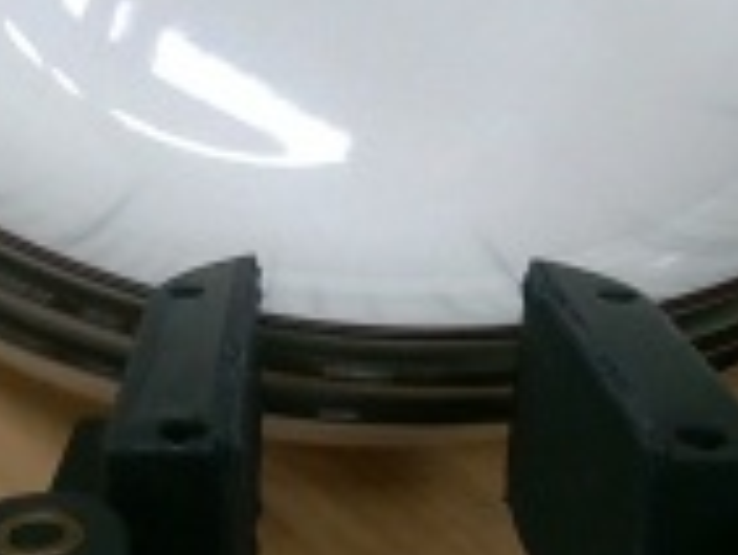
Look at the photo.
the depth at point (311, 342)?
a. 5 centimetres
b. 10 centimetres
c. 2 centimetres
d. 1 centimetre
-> b.
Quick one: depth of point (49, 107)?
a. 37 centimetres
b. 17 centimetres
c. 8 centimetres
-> b.
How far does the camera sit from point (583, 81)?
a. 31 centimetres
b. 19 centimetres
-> b.
